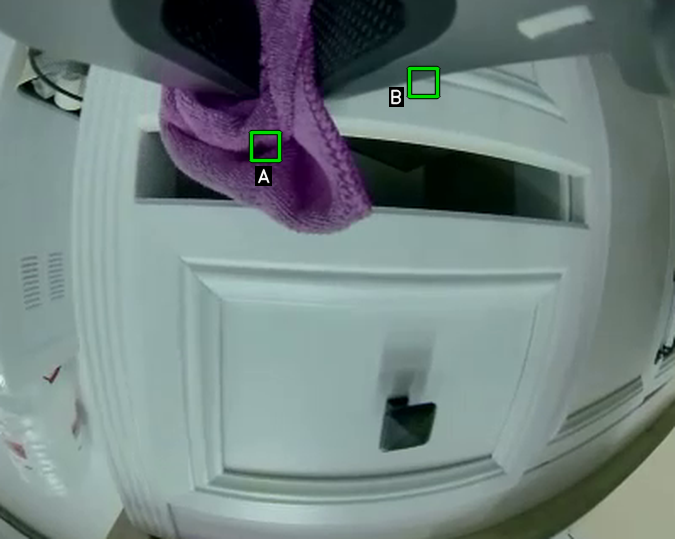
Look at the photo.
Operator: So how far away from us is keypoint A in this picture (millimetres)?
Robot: About 89 mm
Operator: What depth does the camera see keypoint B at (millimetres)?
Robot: About 111 mm
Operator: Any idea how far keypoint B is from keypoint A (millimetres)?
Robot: About 90 mm
